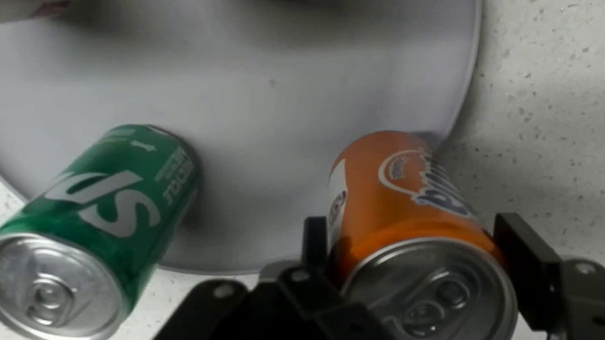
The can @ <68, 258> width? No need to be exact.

~5 cm

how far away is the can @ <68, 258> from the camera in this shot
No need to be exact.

~17 cm

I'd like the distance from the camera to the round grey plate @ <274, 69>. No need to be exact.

~24 cm

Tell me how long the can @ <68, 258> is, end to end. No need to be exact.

~11 cm

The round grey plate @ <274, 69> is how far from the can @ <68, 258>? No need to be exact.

~13 cm

